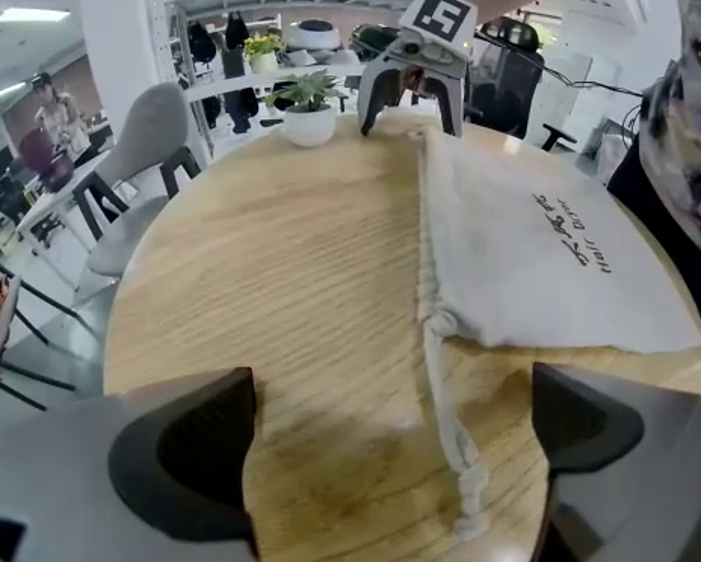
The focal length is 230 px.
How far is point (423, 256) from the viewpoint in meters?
0.14

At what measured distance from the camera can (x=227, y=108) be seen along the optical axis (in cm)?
126.7

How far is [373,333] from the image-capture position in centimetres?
11.7

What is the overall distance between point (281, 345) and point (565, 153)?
4.28 m

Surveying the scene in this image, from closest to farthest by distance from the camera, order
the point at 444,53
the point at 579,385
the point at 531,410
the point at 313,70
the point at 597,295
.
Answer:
the point at 579,385, the point at 531,410, the point at 597,295, the point at 444,53, the point at 313,70

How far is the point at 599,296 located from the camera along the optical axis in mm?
105

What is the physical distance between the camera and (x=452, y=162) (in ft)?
0.67

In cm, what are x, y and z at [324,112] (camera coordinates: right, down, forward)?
(-3.5, -18.0, 21.2)

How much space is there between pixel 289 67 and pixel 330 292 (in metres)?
1.23

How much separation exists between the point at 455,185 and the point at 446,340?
14.6 cm

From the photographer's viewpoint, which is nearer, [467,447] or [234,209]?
[467,447]

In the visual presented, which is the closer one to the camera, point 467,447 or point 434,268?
point 467,447

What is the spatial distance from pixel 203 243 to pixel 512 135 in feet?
5.18

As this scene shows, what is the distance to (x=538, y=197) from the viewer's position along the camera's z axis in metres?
0.18

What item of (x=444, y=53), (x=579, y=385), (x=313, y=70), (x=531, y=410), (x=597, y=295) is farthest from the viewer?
(x=313, y=70)

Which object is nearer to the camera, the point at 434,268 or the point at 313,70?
the point at 434,268

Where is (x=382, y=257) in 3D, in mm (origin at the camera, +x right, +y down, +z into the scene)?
(21, -15, 146)

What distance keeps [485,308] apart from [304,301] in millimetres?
97

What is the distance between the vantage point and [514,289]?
0.370 ft

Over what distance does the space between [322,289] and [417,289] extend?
5.5cm

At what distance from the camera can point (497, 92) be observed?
2.739 feet

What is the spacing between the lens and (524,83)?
742mm

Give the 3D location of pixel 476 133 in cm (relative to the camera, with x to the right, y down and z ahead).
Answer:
(19.9, -24.2, 29.0)
